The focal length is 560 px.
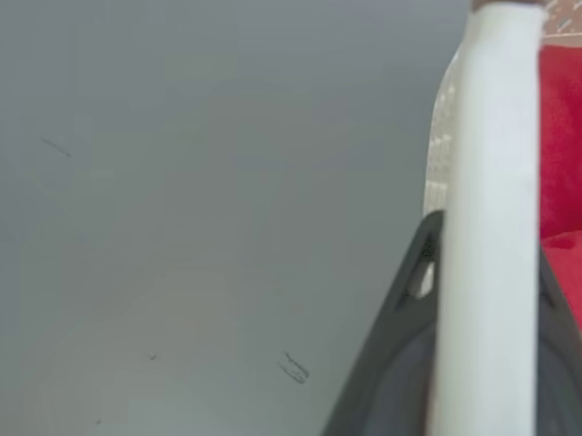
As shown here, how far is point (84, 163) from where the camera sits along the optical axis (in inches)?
14.59

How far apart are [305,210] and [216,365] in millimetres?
110

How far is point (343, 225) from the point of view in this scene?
1.222 feet

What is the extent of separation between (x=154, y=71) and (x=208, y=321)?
15.7 cm

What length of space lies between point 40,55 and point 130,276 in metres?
0.14

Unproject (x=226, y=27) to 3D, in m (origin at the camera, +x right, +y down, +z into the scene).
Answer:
(-0.040, -0.120, 0.372)

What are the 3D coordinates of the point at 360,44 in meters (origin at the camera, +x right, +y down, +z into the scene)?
(0.045, -0.116, 0.373)

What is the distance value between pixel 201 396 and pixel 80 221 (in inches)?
4.98

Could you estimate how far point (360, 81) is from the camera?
373 millimetres

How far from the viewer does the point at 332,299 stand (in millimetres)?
371

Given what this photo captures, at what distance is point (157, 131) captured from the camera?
1.219ft

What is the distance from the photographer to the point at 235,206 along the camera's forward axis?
373 mm

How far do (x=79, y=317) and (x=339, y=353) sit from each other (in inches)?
6.03

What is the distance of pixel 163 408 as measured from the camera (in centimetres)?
37.1

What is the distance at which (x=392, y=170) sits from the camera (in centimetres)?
37.3

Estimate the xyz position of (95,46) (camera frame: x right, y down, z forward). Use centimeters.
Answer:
(-11.3, -10.3, 37.0)

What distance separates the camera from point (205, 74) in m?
0.37

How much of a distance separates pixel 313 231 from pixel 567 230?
0.768ft
